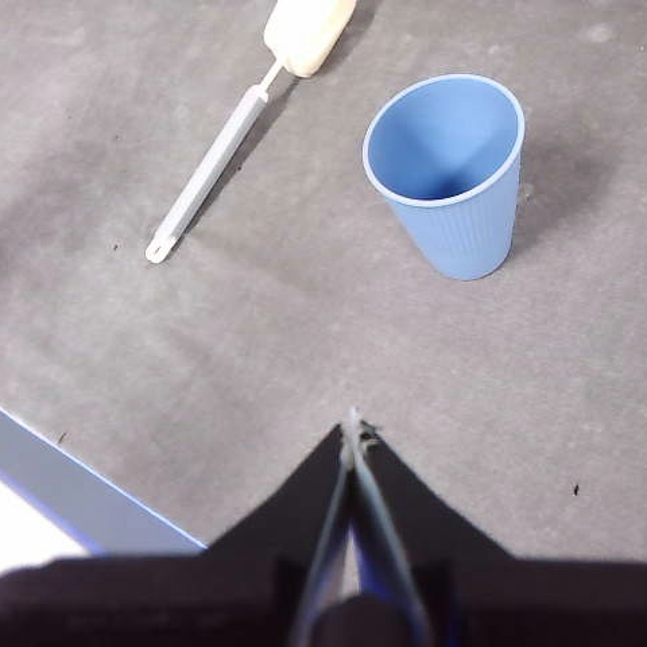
What does the arm have to do, in the gripper's frame, to bring its fingertips to the cup?
(A) 5.5 cm to the right, then 3.9 cm up, then 26.6 cm forward (B) 5.5 cm to the right, then 3.9 cm down, then 26.6 cm forward (C) 5.5 cm to the left, then 3.9 cm down, then 26.6 cm forward (D) 5.5 cm to the left, then 3.9 cm up, then 26.6 cm forward
A
Fingertips to the handle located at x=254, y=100: how far?
(A) 42.0 cm (B) 72.8 cm
A
